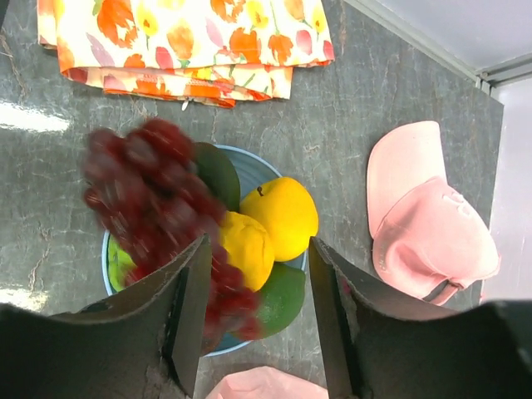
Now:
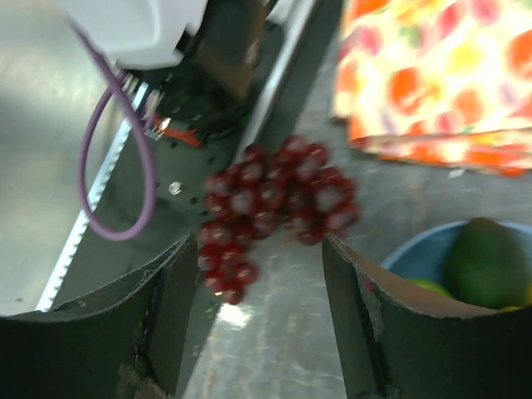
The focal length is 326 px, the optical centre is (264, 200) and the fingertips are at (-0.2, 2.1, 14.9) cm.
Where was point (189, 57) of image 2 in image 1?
out of view
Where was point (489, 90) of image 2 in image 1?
[197, 26]
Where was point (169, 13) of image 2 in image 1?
out of view
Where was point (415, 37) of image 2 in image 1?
out of view
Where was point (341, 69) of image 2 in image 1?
out of view
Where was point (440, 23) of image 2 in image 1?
out of view
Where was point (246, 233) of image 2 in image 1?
out of view
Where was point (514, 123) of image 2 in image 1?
[222, 59]
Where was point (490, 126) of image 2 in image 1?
[204, 62]
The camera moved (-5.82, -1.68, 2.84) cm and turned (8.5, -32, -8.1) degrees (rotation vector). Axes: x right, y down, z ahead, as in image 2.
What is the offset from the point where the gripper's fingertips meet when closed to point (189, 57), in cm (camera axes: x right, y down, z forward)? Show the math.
Same point in image 1: out of view, so can't triangulate
Estimated depth ≈ 15.8 cm
Right of the camera = (x − centre x) × depth / focal length = (189 − 264) × 15.8 / 326 = -3.6 cm
Down from the camera = (y − centre y) × depth / focal length = (57 − 200) × 15.8 / 326 = -6.9 cm
Offset = (right, down, depth) − fingertips = (-3.6, -6.9, 15.8) − (-0.2, 2.1, 14.9) = (-3.4, -9.0, 0.9) cm
If I closed now, would that point be between the fingertips? no
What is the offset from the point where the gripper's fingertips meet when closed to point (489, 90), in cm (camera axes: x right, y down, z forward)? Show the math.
Same point in image 1: (197, 26)
Lens distortion: small
Without the rotation = (197, 26) rotated by (-8.5, 32, 8.1) degrees = (406, 82)
Parallax in x = 406 − 489 = -83 px
Pixels from centre = 406 − 264 = 142 px
Depth = (focal length × move right − pixels from centre × move ahead) / parallax = (326 × (-5.82) − 142 × 2.84) / (-83) = (-1897.32 − 403.28) / (-83) = -2300.6 / (-83) = 27.7 cm
Right of the camera ≈ 19.4 cm
Down from the camera ≈ -9.5 cm
Offset = (right, down, depth) − fingertips = (19.4, -9.5, 27.7) − (-0.2, 2.1, 14.9) = (19.6, -11.6, 12.8) cm
If I closed now, would that point be between the fingertips? no
